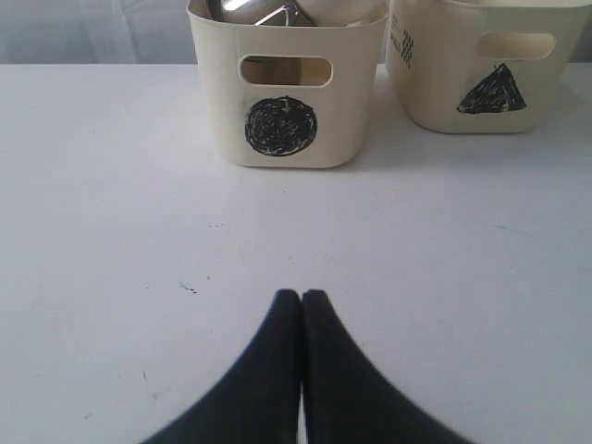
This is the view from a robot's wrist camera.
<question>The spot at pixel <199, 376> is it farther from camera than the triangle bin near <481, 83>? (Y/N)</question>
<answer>N</answer>
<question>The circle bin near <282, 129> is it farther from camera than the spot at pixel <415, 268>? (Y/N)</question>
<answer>Y</answer>
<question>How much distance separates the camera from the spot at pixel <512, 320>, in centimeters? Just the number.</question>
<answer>31.2</answer>
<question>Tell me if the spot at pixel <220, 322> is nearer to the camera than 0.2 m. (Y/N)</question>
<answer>N</answer>
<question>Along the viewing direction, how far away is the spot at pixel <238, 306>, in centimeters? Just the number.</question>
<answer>31.4</answer>
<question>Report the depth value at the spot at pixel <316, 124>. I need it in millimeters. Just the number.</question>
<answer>414</answer>
